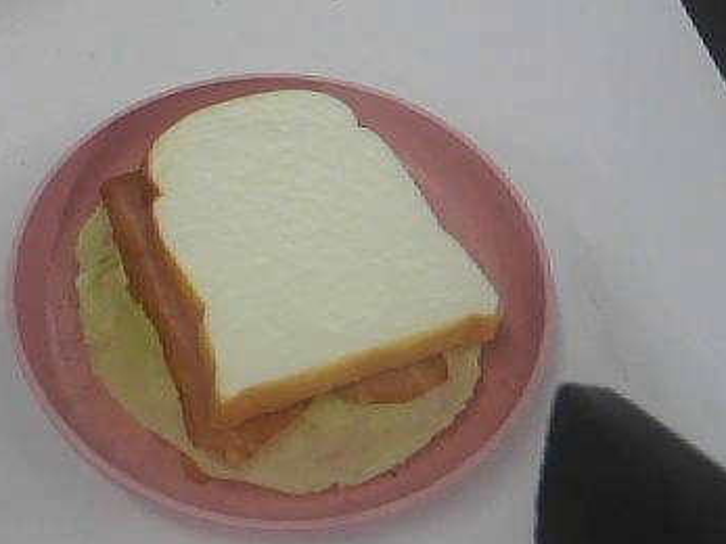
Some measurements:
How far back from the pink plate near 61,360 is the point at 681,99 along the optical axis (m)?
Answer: The point at 681,99 is 0.143m farther back.
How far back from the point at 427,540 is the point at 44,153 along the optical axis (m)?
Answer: The point at 44,153 is 0.091m farther back.
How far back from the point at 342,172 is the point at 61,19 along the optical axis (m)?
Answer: The point at 61,19 is 0.115m farther back.
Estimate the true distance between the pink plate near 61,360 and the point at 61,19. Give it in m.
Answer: Estimated: 0.219m.
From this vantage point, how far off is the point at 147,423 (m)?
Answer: 0.371m from the camera.
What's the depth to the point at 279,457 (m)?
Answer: It's about 0.367m away.
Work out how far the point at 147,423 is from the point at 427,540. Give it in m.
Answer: Around 0.105m, point to point.
